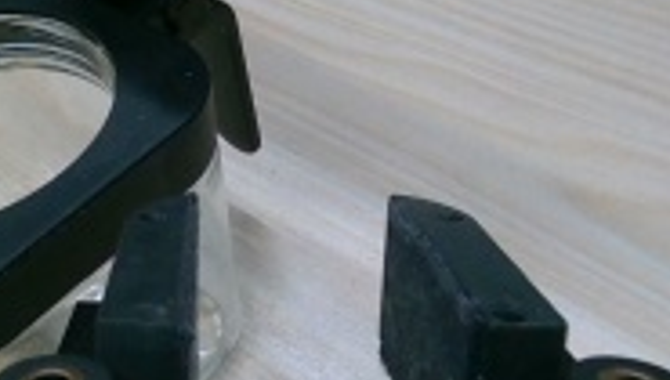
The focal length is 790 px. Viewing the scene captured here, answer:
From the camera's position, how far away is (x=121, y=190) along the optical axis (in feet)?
0.39

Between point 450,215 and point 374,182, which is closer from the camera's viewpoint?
point 450,215

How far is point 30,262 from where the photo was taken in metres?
0.11

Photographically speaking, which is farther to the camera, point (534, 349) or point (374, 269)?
point (374, 269)

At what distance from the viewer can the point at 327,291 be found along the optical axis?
8.08 inches

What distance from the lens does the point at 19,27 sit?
150 mm

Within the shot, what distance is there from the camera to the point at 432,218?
0.327 feet

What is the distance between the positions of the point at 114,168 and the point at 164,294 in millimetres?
47

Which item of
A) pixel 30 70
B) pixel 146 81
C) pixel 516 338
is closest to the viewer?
pixel 516 338

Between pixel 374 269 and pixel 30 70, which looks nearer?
pixel 30 70

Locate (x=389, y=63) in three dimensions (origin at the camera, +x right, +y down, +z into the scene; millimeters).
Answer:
(17, -42, 267)

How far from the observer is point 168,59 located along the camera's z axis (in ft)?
0.45

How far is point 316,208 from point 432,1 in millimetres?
105

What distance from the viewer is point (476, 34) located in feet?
0.91

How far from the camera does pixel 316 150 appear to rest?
24.0cm

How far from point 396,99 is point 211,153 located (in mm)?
126

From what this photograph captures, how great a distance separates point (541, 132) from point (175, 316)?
7.48 inches

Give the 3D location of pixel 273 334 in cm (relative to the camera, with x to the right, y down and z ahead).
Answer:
(-1.6, 3.6, 19.6)

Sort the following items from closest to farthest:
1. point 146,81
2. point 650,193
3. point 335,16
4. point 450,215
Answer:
point 450,215 < point 146,81 < point 650,193 < point 335,16

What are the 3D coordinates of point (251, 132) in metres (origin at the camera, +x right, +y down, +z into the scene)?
(-0.022, -0.015, 0.200)

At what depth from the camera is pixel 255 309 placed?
7.91 inches

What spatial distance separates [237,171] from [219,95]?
5.4 centimetres

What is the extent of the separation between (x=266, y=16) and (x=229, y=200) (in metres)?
0.09
